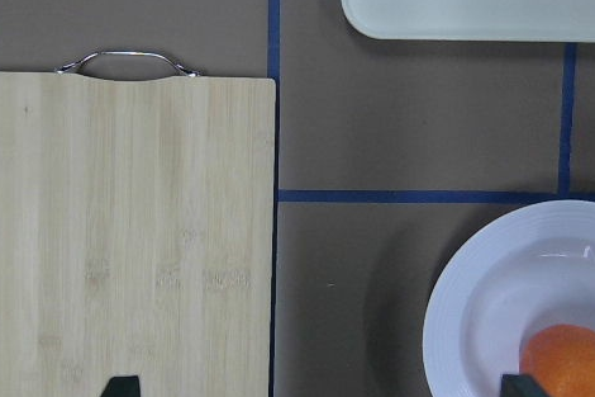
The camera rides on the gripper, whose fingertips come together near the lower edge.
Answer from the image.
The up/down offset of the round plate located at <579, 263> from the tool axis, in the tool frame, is 4 centimetres down.
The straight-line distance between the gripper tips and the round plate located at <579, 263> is 39 centimetres.
